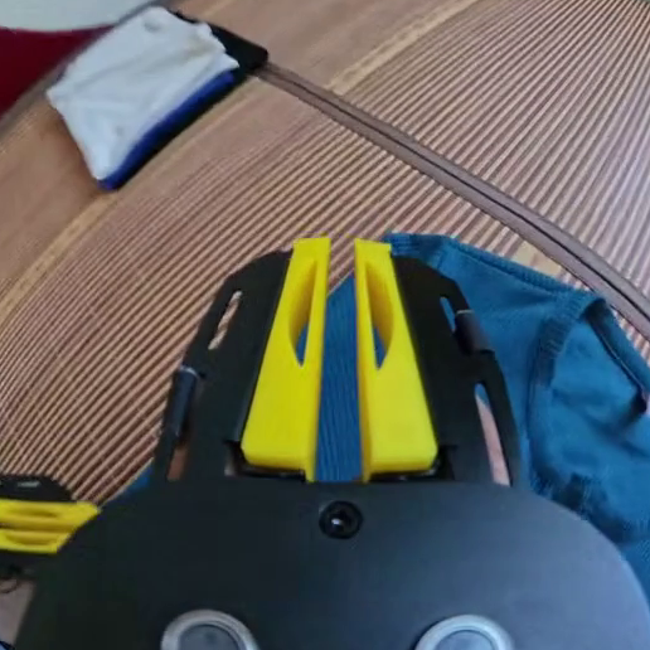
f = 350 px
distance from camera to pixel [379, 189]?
0.401 meters

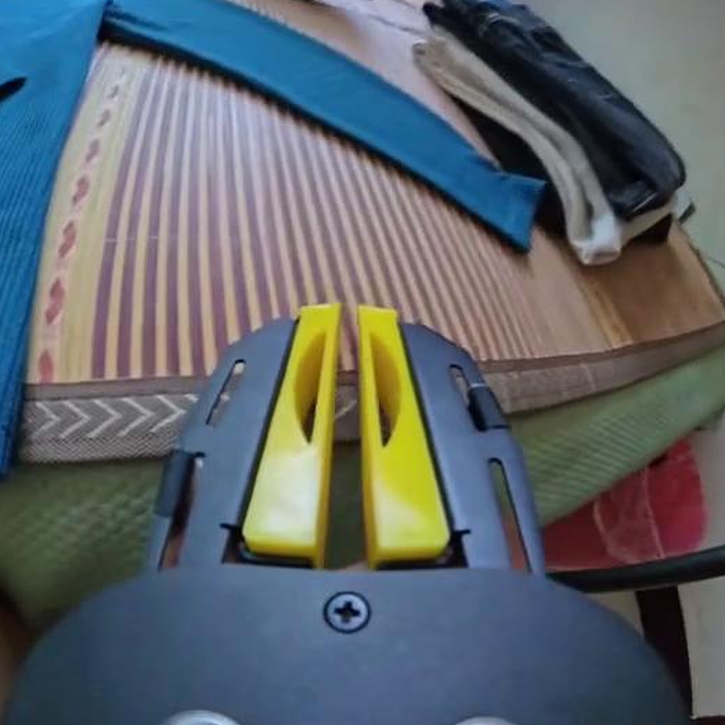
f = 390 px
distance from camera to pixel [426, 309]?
0.257 meters

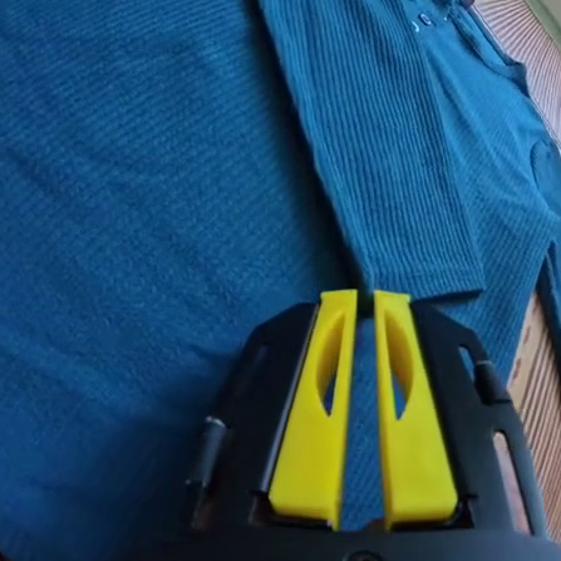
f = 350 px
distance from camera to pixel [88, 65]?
0.179 meters

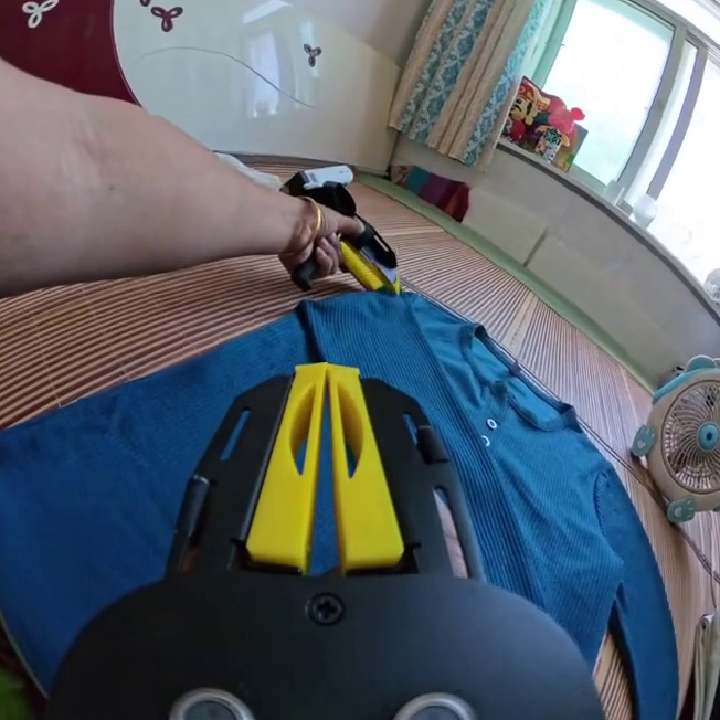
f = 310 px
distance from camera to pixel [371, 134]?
1.460 meters

